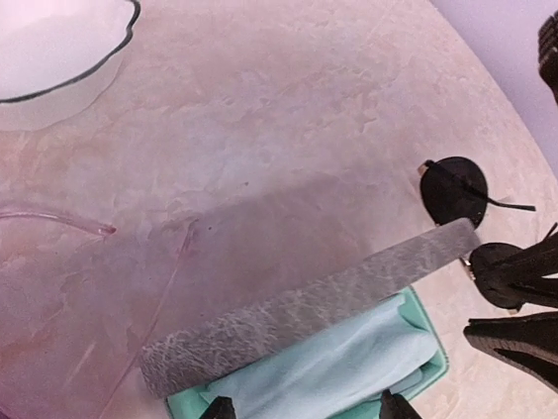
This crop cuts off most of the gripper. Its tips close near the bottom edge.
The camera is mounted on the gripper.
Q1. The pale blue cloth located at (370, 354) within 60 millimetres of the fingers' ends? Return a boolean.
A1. False

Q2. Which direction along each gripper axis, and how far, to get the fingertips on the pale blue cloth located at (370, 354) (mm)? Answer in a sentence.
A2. It's 35 millimetres right, 51 millimetres down and 74 millimetres forward.

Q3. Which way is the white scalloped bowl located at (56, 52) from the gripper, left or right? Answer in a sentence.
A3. Pretty sure it's left.

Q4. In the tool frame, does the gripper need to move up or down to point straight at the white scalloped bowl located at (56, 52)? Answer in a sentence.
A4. The gripper should go up.

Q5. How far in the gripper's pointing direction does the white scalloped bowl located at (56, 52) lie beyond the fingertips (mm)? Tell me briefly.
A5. 160 millimetres in the pointing direction.

